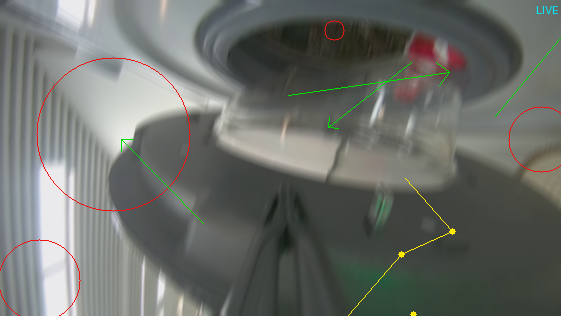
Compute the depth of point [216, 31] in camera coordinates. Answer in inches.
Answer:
approx. 6.5 in
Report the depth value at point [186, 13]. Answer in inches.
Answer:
approx. 5.8 in
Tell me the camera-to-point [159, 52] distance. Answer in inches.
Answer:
approx. 8.3 in
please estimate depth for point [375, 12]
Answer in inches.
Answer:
approx. 4.3 in
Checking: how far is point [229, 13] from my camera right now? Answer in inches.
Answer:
approx. 5.6 in
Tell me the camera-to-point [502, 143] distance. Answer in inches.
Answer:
approx. 12.2 in
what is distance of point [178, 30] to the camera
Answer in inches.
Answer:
approx. 6.7 in
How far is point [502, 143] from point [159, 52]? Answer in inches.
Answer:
approx. 18.6 in
